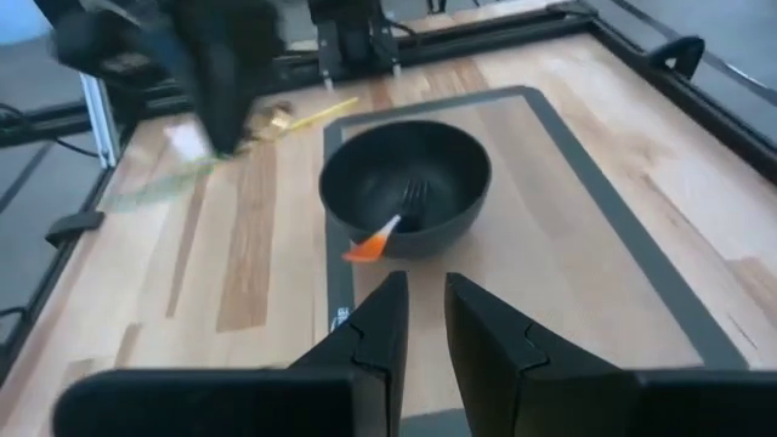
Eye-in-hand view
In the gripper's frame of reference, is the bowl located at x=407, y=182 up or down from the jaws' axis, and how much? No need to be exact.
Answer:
down: 2 inches
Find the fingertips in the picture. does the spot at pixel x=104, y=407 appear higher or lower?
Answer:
lower
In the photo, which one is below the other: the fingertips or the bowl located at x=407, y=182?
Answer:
the fingertips
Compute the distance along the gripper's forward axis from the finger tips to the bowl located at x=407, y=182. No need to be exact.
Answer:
approx. 11 inches
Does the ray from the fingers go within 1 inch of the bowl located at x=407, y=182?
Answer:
no
